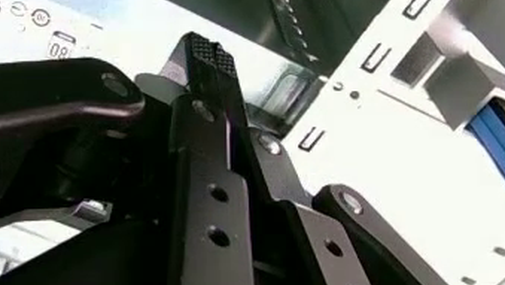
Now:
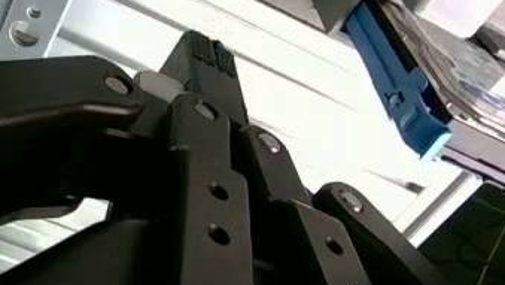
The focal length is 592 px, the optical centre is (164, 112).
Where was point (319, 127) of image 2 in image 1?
[421, 200]
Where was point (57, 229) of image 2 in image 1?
out of view
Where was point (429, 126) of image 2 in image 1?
out of view
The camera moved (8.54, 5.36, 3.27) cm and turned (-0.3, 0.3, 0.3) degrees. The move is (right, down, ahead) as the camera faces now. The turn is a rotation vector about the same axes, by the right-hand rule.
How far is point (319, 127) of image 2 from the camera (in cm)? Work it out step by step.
Match in image 1: (421, 200)
Lens distortion: small
Corrected for the turn = (421, 200) rotated by (0.3, -0.3, -0.3) degrees = (418, 195)
Parallax in x = 418 - 319 = 99 px
Pixels from centre = 418 - 164 = 254 px
Depth = (focal length * move right - pixels from centre * move ahead) / parallax = (592 * 8.54 - 254 * 3.27) / 99 = (5055.68 - 830.58) / 99 = 4225.1 / 99 = 42.7 cm
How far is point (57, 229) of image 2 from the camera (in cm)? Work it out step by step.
Match in image 1: out of view, so can't triangulate
Depth by eye: about 47.5 cm
